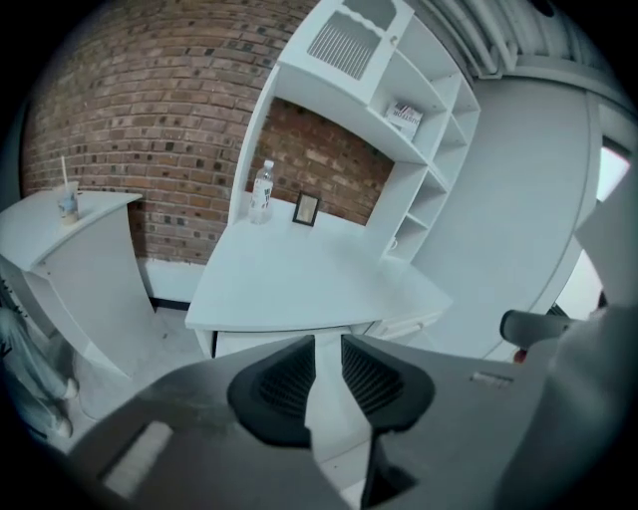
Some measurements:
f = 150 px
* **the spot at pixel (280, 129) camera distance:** 54.6 cm
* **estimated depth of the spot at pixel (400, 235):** 94.8 cm
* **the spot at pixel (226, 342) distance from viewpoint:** 26.3 cm
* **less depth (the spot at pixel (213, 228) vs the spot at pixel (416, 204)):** the spot at pixel (213, 228)
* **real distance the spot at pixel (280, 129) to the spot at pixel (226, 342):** 80.5 cm
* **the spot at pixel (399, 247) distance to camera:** 94.4 cm
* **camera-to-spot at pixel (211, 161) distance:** 52.2 cm
